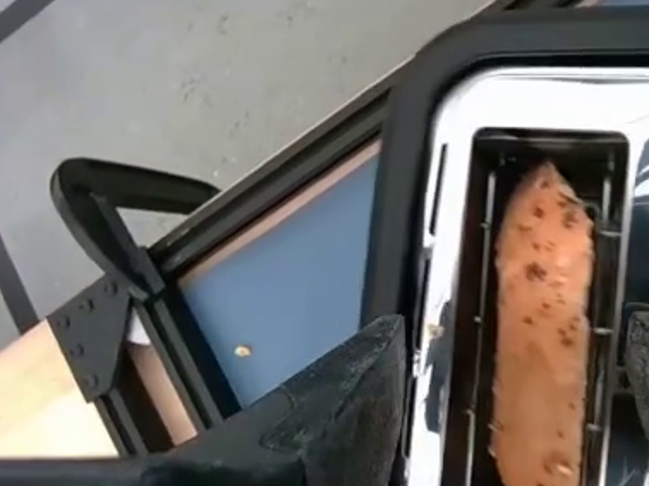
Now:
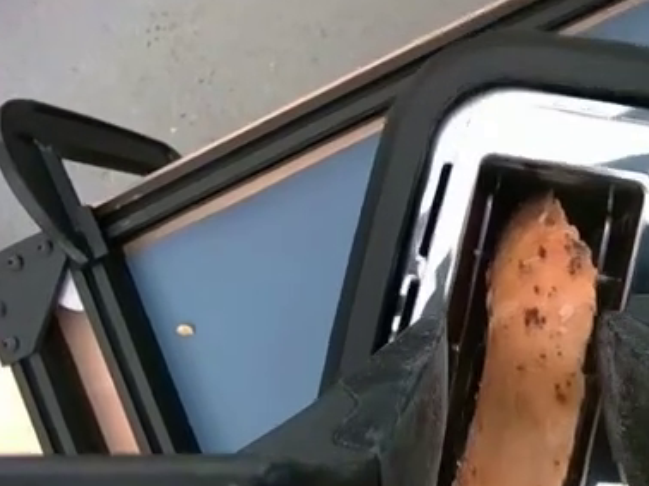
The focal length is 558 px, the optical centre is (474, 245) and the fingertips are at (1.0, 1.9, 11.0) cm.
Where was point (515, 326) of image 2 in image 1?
[519, 283]
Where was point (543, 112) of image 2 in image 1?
[528, 81]
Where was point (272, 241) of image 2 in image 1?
[312, 257]
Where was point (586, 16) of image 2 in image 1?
out of view
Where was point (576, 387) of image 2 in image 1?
[580, 330]
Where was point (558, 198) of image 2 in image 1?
[553, 163]
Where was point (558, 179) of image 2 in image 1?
[551, 145]
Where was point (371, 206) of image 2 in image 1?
[380, 195]
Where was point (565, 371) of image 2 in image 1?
[568, 316]
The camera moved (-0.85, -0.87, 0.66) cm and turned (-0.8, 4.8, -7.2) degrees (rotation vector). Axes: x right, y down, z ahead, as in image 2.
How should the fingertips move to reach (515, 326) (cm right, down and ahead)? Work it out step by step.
In image 1: (519, 283)
Lens distortion: small
Without the rotation = (519, 283) rotated by (0.8, -4.8, 7.2) degrees = (468, 277)
Shift in y = 277 - 326 = -49 px
Pixels from centre = 277 - 245 = 32 px
Depth = (focal length * move down - pixels from centre * move ahead) / shift = (558 * (-0.87) - 32 * 0.66) / (-49) = (-485.46 - 21.12) / (-49) = -506.58 / (-49) = 10.3 cm
Right of the camera = (x - centre x) * depth / focal length = (515 - 474) * 10.3 / 558 = 0.8 cm
Down from the camera = (y - centre y) * depth / focal length = (326 - 245) * 10.3 / 558 = 1.5 cm
Offset = (right, down, depth) - fingertips = (0.8, 1.5, 10.3) - (1.0, 1.9, 11.0) = (-0.2, -0.4, -0.7) cm
Would the fingertips close on that exact spot? yes
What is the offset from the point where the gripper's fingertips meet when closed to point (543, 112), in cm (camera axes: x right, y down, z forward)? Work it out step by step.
In image 1: (528, 81)
Lens distortion: small
Without the rotation = (528, 81) rotated by (0.8, -4.8, 7.2) degrees = (502, 79)
Shift in x = 502 - 543 = -41 px
Pixels from centre = 502 - 474 = 28 px
Depth = (focal length * move right - pixels from centre * move ahead) / shift = (558 * (-0.85) - 28 * 0.66) / (-41) = (-474.3 - 18.48) / (-41) = -492.78 / (-41) = 12.0 cm
Right of the camera = (x - centre x) * depth / focal length = (543 - 474) * 12.0 / 558 = 1.5 cm
Down from the camera = (y - centre y) * depth / focal length = (112 - 245) * 12.0 / 558 = -2.9 cm
Offset = (right, down, depth) - fingertips = (1.5, -2.9, 12.0) - (1.0, 1.9, 11.0) = (0.5, -4.8, 1.0) cm
Would the fingertips close on that exact spot? no
